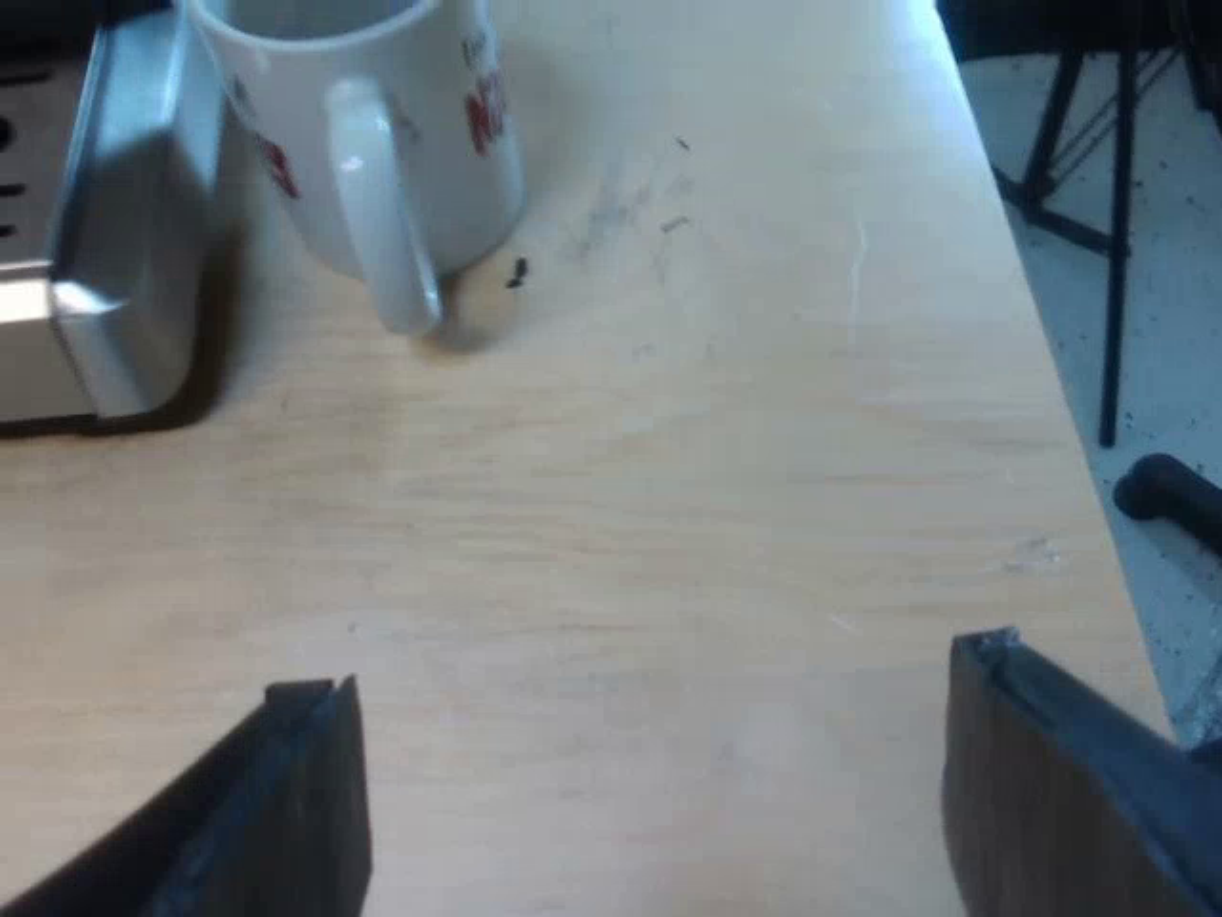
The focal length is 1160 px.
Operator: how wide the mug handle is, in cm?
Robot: approximately 1.8 cm
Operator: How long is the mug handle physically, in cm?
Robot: approximately 7.1 cm
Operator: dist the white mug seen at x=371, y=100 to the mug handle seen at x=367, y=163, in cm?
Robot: approximately 1.9 cm
